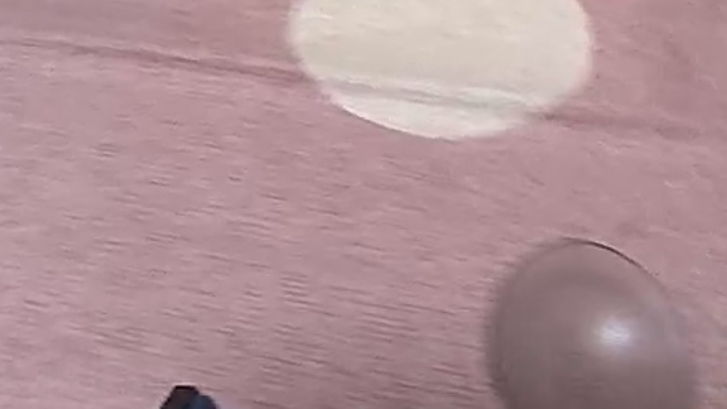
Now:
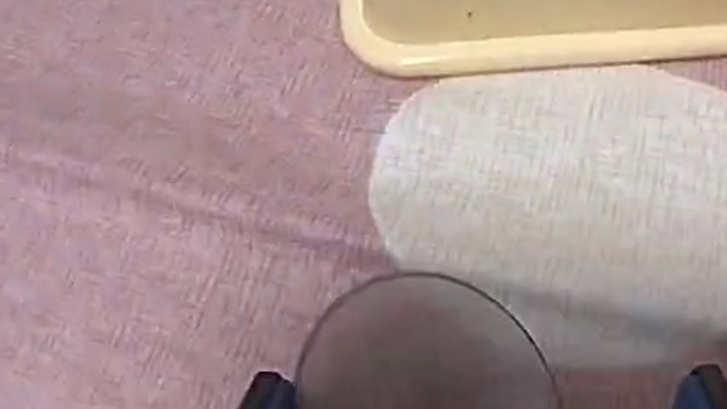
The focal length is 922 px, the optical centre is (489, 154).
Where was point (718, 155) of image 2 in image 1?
[534, 13]
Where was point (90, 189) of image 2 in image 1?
[88, 59]
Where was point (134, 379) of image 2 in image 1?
[132, 166]
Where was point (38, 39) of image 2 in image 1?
out of view
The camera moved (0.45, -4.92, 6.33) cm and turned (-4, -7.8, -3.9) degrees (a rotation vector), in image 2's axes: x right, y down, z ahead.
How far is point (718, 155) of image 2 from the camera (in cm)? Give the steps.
In image 1: (534, 13)
Lens distortion: small
With the camera's turn undone = (534, 13) rotated by (4, 7.8, 3.9) degrees = (675, -49)
Parallax in y = -49 - 155 = -204 px
Pixels from centre = -49 - 154 = -203 px
Depth = (focal length * move down - pixels from centre * move ahead) / parallax = (922 * (-4.92) - (-203) * 6.33) / (-204) = (-4536.24 - (-1284.99)) / (-204) = -3251.25 / (-204) = 15.9 cm
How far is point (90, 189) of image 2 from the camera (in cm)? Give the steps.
In image 1: (88, 59)
Lens distortion: too large to triangulate
Depth ≈ 15.0 cm
